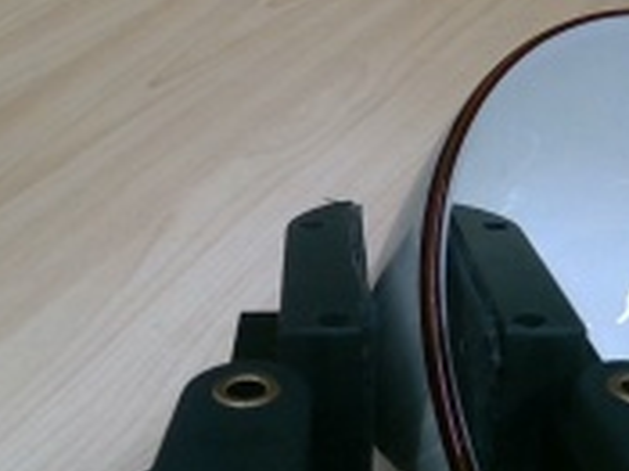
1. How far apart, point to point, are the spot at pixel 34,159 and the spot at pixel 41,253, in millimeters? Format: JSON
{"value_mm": 50}
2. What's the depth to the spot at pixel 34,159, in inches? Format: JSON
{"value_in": 14.0}
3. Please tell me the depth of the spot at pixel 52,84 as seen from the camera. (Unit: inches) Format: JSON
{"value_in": 14.9}
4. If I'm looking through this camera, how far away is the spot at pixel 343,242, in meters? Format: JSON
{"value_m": 0.103}
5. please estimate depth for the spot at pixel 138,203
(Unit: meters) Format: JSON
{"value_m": 0.344}
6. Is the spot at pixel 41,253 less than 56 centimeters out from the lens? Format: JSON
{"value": true}
